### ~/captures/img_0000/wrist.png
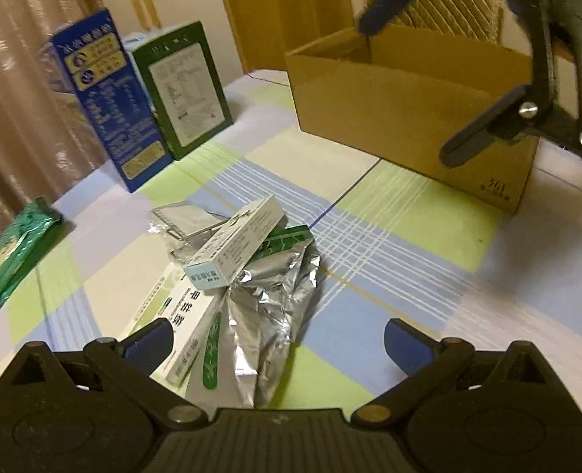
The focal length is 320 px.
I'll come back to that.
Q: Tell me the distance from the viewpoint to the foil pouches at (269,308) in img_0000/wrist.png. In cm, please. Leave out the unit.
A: 26.4
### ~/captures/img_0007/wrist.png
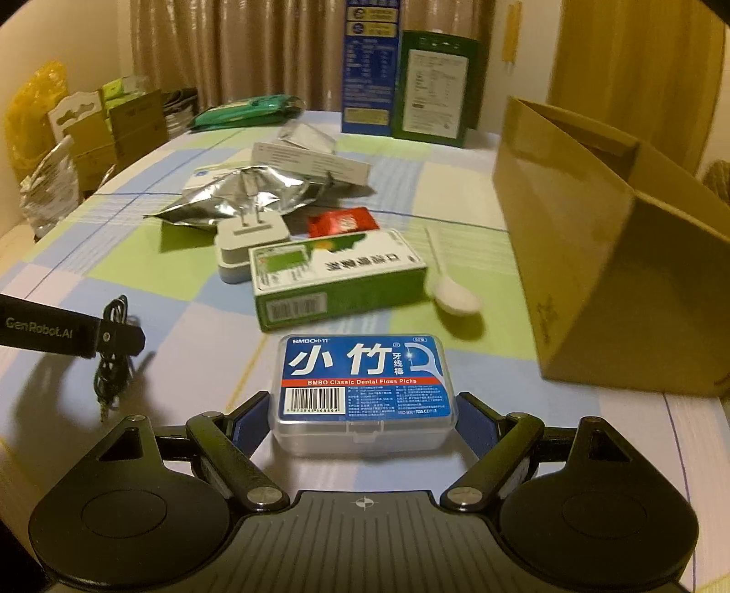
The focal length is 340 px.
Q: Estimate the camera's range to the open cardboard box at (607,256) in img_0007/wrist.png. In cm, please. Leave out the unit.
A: 13.0
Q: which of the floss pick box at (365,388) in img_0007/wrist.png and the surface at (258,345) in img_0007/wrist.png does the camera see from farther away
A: surface at (258,345) in img_0007/wrist.png
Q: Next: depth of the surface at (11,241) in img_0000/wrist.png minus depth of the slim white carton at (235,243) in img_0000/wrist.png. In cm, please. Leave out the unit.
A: 9.7
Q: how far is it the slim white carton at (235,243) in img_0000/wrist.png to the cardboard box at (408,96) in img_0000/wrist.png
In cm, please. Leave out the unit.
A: 23.5
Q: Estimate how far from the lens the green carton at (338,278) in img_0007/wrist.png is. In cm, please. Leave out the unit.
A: 20.8
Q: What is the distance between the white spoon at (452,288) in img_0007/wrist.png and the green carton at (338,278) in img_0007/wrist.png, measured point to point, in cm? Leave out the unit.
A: 8.1
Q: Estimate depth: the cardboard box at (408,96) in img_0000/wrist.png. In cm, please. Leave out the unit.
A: 30.7
